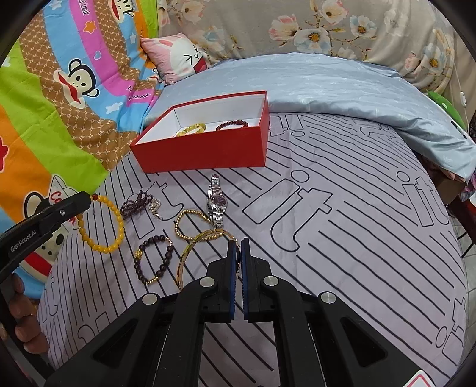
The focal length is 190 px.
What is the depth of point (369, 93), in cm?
38.0
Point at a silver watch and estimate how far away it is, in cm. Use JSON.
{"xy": [217, 203], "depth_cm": 22.7}
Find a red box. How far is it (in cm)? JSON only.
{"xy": [235, 145], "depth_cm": 24.5}
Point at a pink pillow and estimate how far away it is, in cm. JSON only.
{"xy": [177, 59], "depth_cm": 73.1}
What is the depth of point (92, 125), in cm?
37.9
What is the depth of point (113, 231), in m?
0.237
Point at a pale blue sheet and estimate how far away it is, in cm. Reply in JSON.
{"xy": [298, 82], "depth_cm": 45.4}
